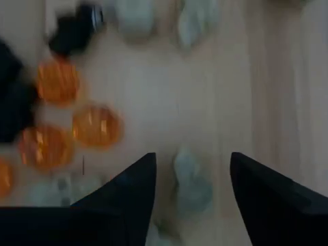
State the distance between the gripper fingertips and the pale trinket at pixel (189, 185). (in cm) Digits only.
1.8
